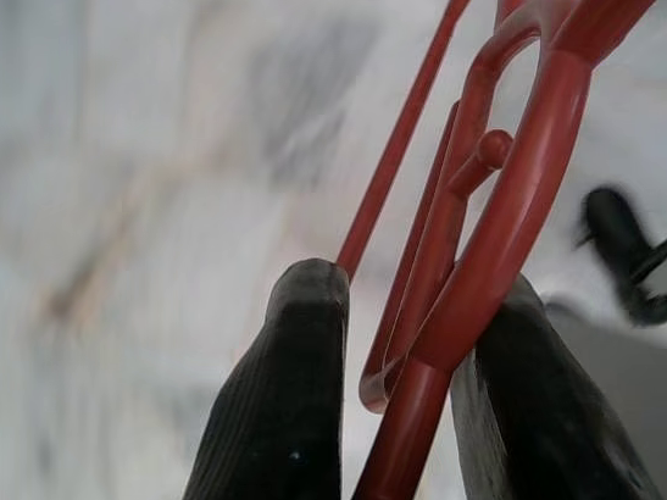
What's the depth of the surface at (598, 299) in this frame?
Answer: 0.636 metres
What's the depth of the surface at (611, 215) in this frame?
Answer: 0.608 metres
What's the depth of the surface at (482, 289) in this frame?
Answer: 0.065 metres
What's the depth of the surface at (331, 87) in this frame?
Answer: 0.673 metres
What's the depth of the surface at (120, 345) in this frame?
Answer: 0.715 metres
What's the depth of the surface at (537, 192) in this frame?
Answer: 0.061 metres
